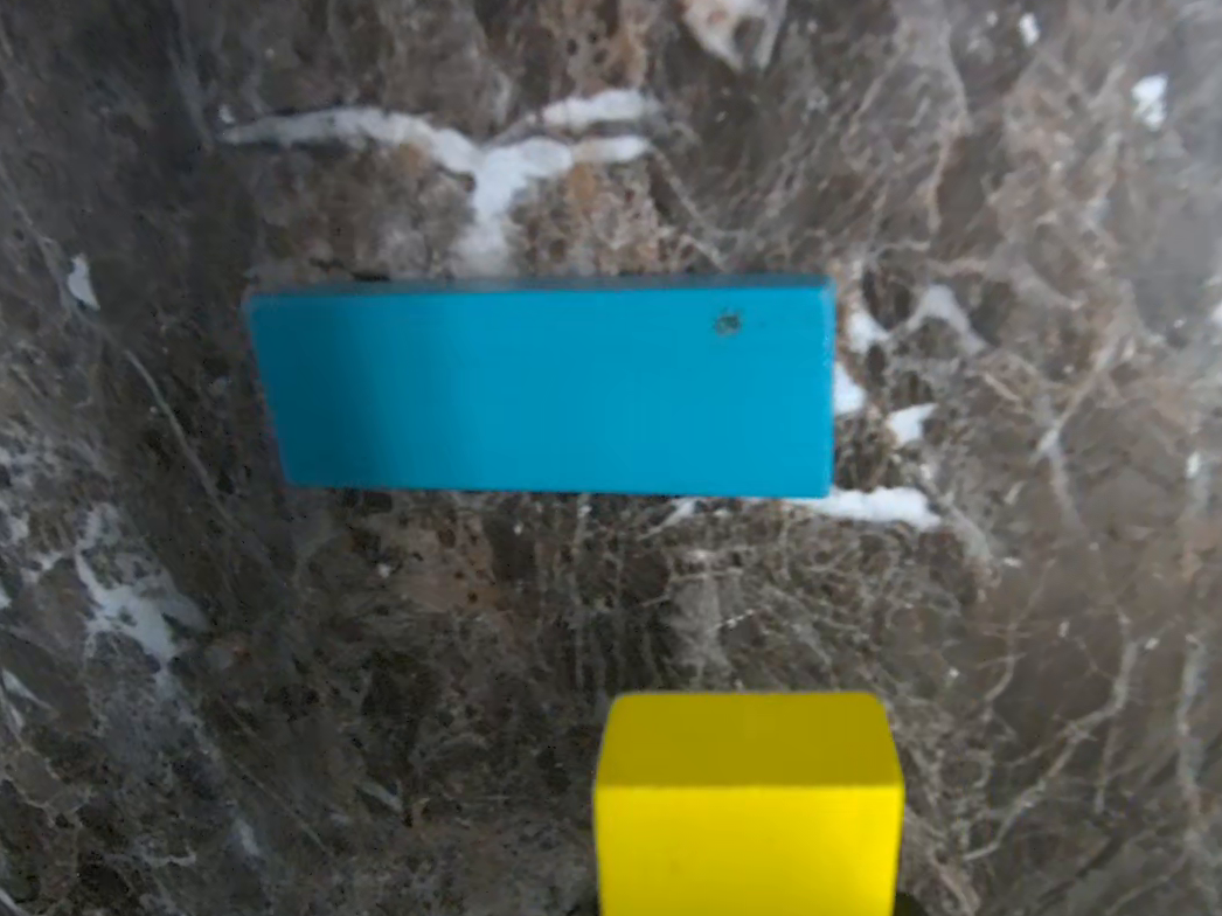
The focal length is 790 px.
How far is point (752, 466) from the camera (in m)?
0.12
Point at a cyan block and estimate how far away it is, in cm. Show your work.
Location: (555, 389)
Edges: (262, 387), (833, 387)
Span in the image = 833 - 262 = 571 px
Actual span: about 9.0 cm
Depth = focal length * actual span / span in the image = 790 * 9.0 / 571 = 12.5 cm
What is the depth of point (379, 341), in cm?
12.0
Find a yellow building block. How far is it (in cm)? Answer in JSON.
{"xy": [745, 902], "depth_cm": 7.9}
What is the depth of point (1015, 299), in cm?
11.7
